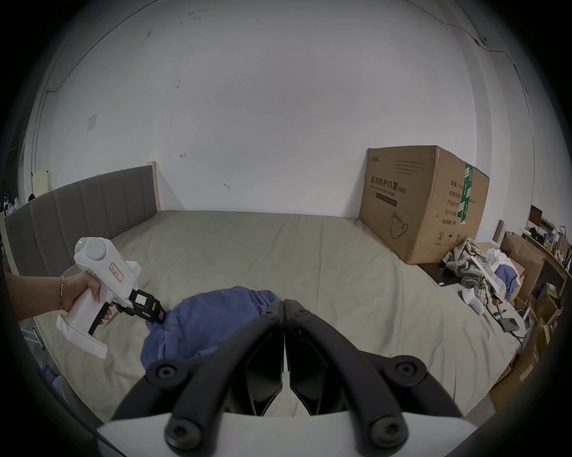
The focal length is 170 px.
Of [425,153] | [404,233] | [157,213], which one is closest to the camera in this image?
[425,153]

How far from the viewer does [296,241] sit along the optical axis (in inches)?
28.85

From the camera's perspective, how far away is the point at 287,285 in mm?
466

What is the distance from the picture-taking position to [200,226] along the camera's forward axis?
824 millimetres

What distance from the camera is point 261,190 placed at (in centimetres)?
107.4

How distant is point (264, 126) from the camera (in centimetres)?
91.7

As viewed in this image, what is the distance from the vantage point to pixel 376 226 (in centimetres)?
88.6

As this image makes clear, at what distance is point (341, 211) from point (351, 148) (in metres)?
0.432

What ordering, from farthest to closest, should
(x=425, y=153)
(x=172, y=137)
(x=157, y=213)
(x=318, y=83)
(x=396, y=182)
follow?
(x=157, y=213), (x=172, y=137), (x=318, y=83), (x=396, y=182), (x=425, y=153)

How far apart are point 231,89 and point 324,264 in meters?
1.151

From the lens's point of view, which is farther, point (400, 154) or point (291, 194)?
point (291, 194)

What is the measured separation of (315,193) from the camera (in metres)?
1.081

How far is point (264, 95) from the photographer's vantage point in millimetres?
830

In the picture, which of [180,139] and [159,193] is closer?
[180,139]

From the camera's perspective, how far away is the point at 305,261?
0.586 meters

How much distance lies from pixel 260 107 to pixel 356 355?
1.156m

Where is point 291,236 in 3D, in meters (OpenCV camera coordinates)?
(0.026, 0.037, 0.771)

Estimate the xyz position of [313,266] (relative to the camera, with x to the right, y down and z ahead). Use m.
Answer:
(0.094, 0.128, 0.562)

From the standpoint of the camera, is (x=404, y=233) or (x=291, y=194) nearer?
(x=404, y=233)

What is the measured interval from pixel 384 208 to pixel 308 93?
82.5 cm

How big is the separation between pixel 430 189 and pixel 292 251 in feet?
1.940

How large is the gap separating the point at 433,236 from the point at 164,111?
1.780 metres

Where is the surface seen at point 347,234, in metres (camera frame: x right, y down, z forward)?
(0.317, 0.031, 0.840)
